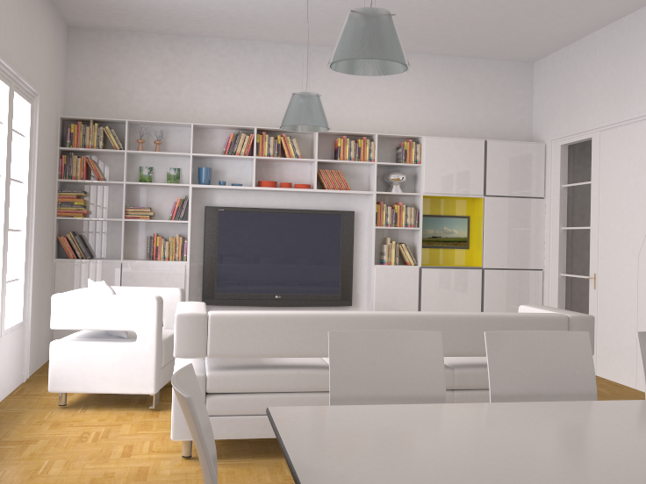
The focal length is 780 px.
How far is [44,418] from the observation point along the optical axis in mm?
5514

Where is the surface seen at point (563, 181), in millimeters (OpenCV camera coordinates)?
(2674, -669, 8543)

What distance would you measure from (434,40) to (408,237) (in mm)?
2230

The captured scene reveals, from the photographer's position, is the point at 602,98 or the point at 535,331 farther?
the point at 602,98

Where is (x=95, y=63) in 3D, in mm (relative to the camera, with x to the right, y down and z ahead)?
(-2456, -1930, 8458)

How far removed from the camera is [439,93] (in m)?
9.09

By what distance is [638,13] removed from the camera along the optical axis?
7043mm

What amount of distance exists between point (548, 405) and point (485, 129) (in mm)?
6809

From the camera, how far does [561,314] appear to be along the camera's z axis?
493 cm

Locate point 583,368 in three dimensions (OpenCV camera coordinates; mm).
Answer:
(1097, 534, 3254)

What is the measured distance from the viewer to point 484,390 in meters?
4.82

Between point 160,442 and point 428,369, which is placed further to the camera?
point 160,442

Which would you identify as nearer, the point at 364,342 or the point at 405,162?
the point at 364,342

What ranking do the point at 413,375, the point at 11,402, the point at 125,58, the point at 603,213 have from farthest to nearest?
the point at 125,58 > the point at 603,213 > the point at 11,402 > the point at 413,375

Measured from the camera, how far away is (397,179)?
8.66 metres

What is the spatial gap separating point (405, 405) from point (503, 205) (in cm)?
643

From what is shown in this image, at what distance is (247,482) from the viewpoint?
4.16 m

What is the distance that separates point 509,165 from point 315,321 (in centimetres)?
493

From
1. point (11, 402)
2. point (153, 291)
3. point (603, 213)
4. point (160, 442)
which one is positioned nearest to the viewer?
point (160, 442)

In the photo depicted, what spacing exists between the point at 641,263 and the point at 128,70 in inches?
222

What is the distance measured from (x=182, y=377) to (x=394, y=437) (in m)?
0.64

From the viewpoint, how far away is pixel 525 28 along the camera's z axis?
7.81 m

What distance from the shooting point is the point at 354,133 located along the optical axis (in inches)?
339
